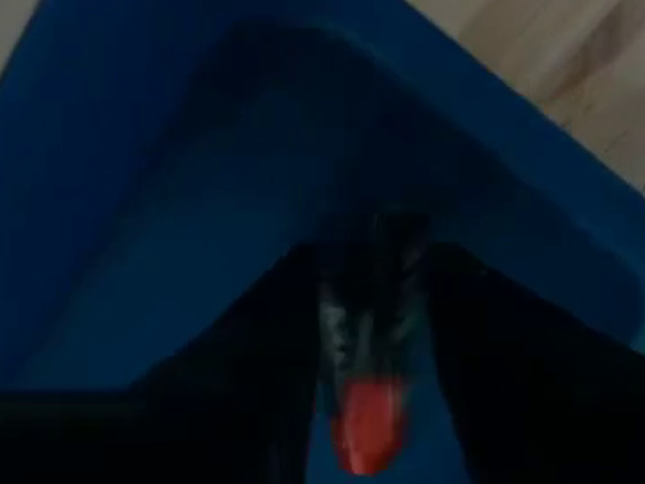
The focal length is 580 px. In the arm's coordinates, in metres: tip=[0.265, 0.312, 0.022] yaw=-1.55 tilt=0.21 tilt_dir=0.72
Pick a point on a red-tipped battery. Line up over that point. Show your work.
Red-tipped battery: pixel (363, 360)
Going straight down, the gripper lands at: (373, 264)
Error right in the image ≈ -0.001 m
Error up in the image ≈ -0.016 m
Image right, in the arm's axes = (cos(yaw), sin(yaw)) = (cos(-1.55), sin(-1.55)) = (0.021, -1.000)
Image up, in the arm's axes = (-sin(yaw), cos(yaw)) = (1.000, 0.021)
Move = error right × image right + error up × image up = -0.001 × (0.021, -1.000) + (-0.016) × (1.000, 0.021) = (-0.016, 0.001) m
Goal = tip + move = (0.265, 0.312) + (-0.016, 0.001) = (0.249, 0.313) m
Length of the move = √((-0.016)² + 0.001²) = 0.016 m
Lined up already (within 0.02 m)? 0.016 < 0.02, so yes
